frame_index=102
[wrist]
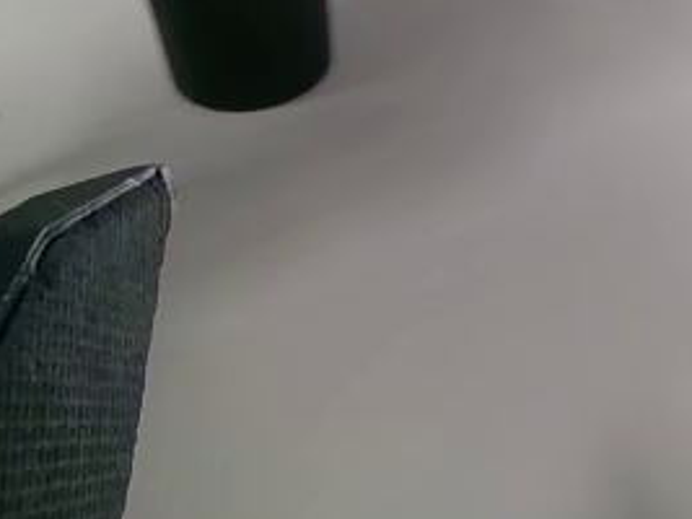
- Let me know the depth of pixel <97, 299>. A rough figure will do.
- 3 inches.
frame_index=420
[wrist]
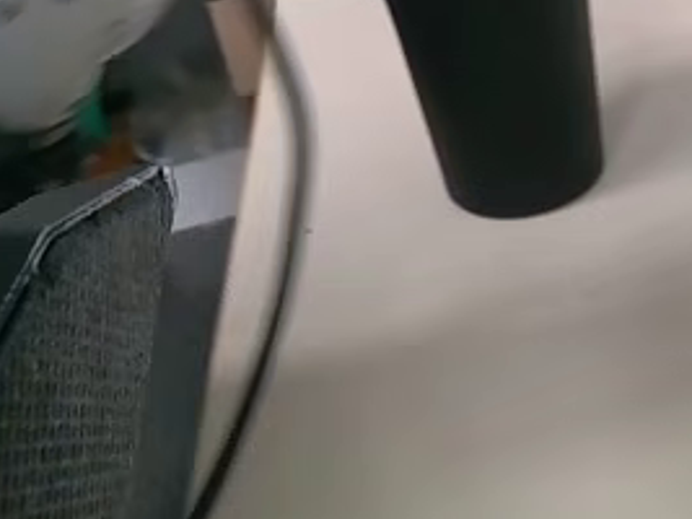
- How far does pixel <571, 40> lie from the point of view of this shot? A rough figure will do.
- 13 inches.
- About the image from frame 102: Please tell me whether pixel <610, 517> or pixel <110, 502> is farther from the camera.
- Pixel <610, 517>.
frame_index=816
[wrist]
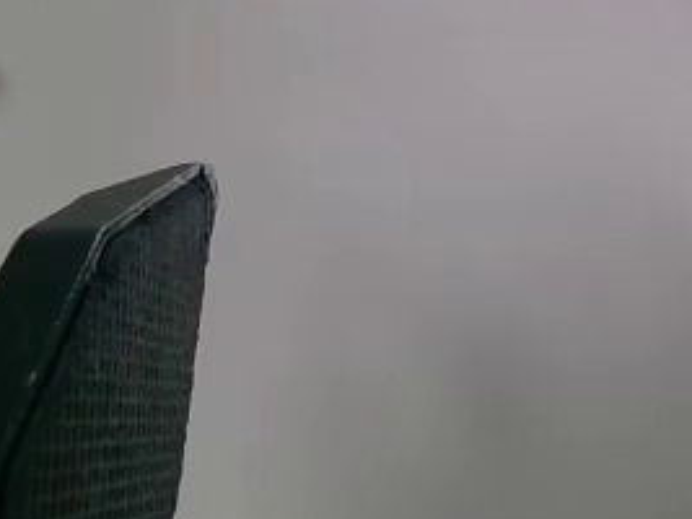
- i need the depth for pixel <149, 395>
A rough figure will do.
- 3 inches.
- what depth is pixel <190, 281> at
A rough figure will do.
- 4 inches.
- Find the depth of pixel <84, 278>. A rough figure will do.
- 3 inches.
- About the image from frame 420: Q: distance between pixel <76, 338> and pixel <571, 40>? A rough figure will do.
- 11 inches.
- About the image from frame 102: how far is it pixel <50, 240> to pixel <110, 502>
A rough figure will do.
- 1 inch.
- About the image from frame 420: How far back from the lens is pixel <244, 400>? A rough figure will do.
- 12 inches.
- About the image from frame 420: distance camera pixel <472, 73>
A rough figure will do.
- 13 inches.
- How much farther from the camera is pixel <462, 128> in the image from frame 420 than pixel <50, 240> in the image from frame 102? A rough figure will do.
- 10 inches.
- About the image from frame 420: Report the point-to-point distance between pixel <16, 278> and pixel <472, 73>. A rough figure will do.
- 10 inches.
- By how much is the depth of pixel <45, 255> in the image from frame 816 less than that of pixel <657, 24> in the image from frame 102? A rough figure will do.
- 11 inches.
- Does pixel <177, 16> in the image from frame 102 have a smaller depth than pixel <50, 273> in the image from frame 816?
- No.
